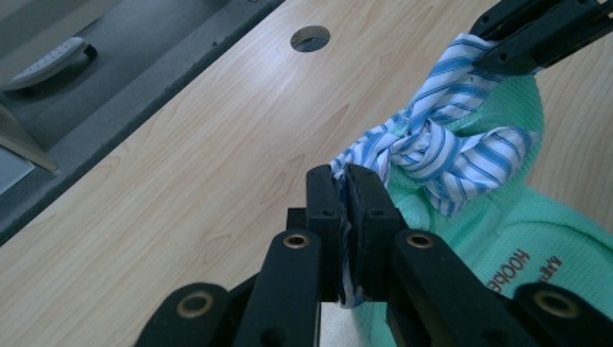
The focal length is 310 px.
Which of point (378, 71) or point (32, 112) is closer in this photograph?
point (378, 71)

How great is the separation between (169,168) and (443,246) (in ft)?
0.996

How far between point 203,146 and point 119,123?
3.277ft

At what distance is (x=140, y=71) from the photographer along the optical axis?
125.2 cm

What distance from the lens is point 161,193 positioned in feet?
1.005

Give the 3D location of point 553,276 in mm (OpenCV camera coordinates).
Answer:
(161, 67, 203)

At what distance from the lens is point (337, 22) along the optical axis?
38.0cm

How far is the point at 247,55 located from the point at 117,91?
1.089 meters

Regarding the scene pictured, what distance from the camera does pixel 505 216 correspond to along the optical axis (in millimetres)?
222

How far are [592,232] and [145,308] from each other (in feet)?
1.092

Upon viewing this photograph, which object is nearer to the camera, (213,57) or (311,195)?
(311,195)

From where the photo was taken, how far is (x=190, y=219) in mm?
286

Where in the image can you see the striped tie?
(434, 145)

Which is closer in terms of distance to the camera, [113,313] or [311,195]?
[311,195]

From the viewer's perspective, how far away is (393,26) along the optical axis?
35.9 centimetres

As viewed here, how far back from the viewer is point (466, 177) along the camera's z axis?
0.398 ft

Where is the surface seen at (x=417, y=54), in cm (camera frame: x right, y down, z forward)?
(11.7, -12.7, 33.2)

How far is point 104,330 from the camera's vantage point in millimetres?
251
